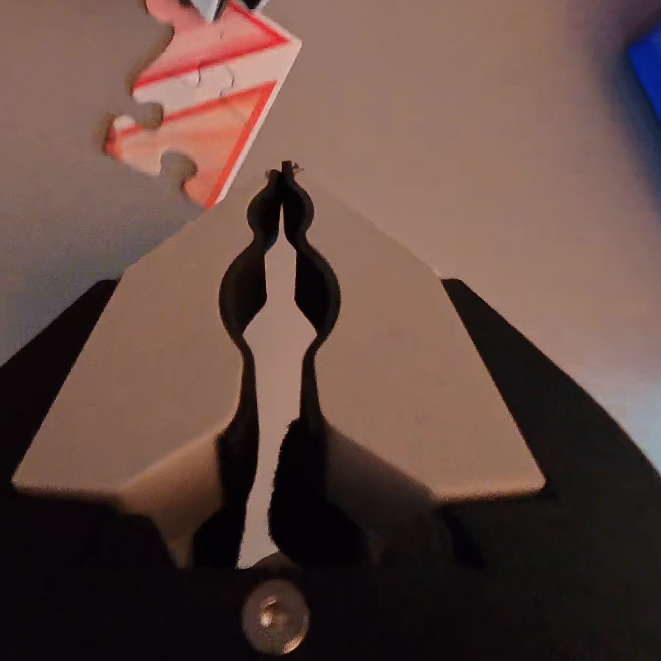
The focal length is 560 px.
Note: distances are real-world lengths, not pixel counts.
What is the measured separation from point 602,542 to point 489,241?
6.52 inches

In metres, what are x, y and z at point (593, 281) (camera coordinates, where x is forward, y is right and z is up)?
(0.244, 0.108, 0.024)

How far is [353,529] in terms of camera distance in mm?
208

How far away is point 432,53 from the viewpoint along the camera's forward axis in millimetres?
197

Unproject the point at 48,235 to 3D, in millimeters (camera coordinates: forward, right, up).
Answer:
(151, -81, 28)

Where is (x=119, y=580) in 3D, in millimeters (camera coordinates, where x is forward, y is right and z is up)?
(55, -20, -22)

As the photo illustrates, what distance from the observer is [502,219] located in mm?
220

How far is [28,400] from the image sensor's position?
0.240 ft

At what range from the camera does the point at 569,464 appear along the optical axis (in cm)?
7.4

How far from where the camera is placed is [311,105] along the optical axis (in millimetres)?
180

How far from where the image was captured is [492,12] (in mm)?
206

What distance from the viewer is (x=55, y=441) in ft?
0.227

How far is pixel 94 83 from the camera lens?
0.149 metres
